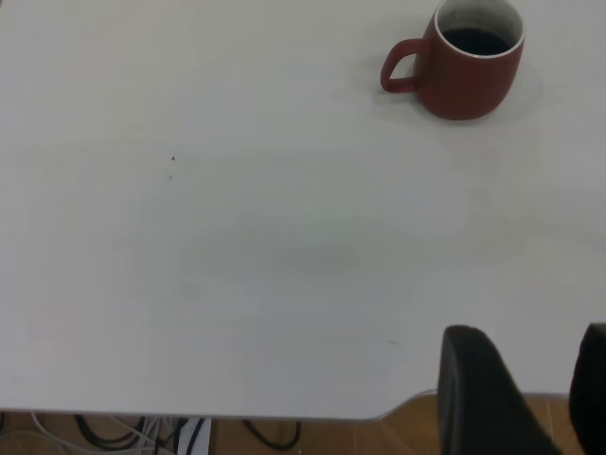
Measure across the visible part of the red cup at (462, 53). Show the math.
True size: about 9.0 cm
Opposite edges: (424, 35), (513, 79)
Size in the image = sqrt((513 - 424)^2 + (79 - 35)^2) = 99 px
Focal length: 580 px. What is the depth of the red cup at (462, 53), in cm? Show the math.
Depth = focal length * true size / size in the image = 580 * 9.0 / 99 = 52.7 cm
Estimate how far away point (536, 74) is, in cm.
59.7
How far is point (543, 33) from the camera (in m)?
0.621
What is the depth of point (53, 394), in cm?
45.8
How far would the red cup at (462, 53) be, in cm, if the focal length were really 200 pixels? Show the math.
Depth = focal length * true size / size in the image = 200 * 9.0 / 99 = 18.2 cm
